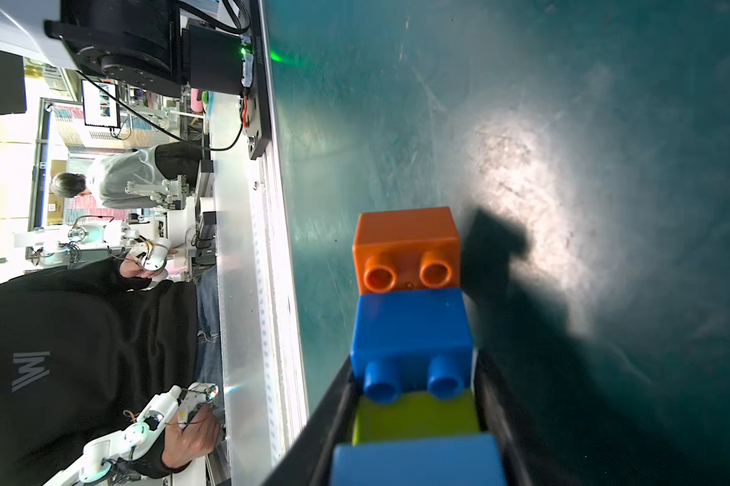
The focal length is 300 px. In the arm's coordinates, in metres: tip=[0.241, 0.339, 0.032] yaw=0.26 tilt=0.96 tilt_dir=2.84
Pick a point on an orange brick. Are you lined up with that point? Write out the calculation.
Orange brick: pixel (407, 242)
Spot straight below the gripper: (473, 362)
Error right in the image ≈ 0.002 m
Error up in the image ≈ 0.043 m
Image right, in the arm's axes = (cos(yaw), sin(yaw)) = (cos(0.26), sin(0.26)) = (0.966, 0.257)
Image up, in the arm's axes = (-sin(yaw), cos(yaw)) = (-0.257, 0.966)
Move = error right × image right + error up × image up = 0.002 × (0.966, 0.257) + 0.043 × (-0.257, 0.966) = (-0.009, 0.042) m
Target = tip + move = (0.241, 0.339) + (-0.009, 0.042) = (0.232, 0.381) m
Distance to move = √((-0.009)² + 0.042²) = 0.043 m
Lined up (within 0.02 m)? 0.043 ≥ 0.02, so no
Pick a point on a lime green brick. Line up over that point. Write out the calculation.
Lime green brick: pixel (422, 415)
Spot straight below the gripper: (473, 362)
Error right in the image ≈ 0.015 m, ignoring height (the point only appears left of the landing spot because of the viewpoint)
Error up in the image ≈ 0.005 m, ignoring height (the point only appears below the landing spot because of the viewpoint)
Image right, in the arm's axes = (cos(yaw), sin(yaw)) = (cos(0.26), sin(0.26)) = (0.966, 0.257)
Image up, in the arm's axes = (-sin(yaw), cos(yaw)) = (-0.257, 0.966)
Move = error right × image right + error up × image up = 0.015 × (0.966, 0.257) + 0.005 × (-0.257, 0.966) = (0.013, 0.009) m
Target = tip + move = (0.241, 0.339) + (0.013, 0.009) = (0.254, 0.348) m
Distance to move = √(0.013² + 0.009²) = 0.016 m
Lined up before moving (within 0.02 m)? 0.016 < 0.02, so yes
